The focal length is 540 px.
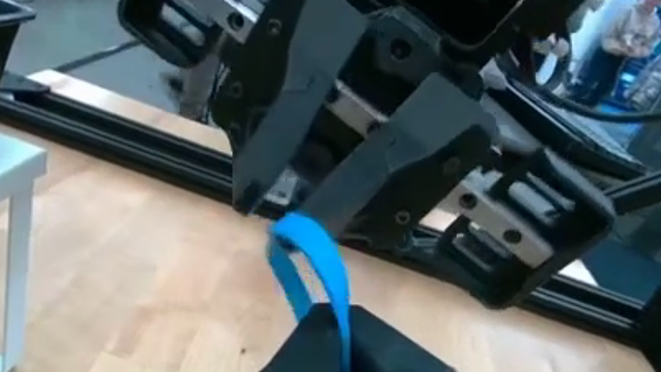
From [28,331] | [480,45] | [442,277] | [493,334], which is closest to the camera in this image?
[480,45]

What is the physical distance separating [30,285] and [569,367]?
44.3cm

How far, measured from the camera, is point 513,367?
444 millimetres

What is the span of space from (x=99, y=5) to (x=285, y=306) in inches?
175.29

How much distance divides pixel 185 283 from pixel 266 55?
0.856 ft

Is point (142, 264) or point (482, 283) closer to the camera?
point (482, 283)

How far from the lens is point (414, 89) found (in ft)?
0.562

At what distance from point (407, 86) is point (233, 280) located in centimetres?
28.3

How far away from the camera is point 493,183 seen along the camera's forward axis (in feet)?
0.629

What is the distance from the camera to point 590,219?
184mm

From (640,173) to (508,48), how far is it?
794mm

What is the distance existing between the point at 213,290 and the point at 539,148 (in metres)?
0.277

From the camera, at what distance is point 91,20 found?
12.323ft

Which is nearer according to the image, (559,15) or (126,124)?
(559,15)

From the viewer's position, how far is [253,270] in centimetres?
43.6

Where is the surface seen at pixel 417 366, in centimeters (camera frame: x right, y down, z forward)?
(1.2, 2.6, 7.5)

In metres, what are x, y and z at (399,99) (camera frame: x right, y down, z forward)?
(0.021, -0.027, 0.173)

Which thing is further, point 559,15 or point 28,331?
point 28,331

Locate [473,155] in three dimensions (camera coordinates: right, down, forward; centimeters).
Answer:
(4.4, -0.9, 17.0)

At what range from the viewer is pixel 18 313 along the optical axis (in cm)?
25.8

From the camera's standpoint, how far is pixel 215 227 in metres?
0.473

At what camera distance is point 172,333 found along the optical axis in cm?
34.1

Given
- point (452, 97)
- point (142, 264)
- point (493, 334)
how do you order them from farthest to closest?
point (493, 334) → point (142, 264) → point (452, 97)
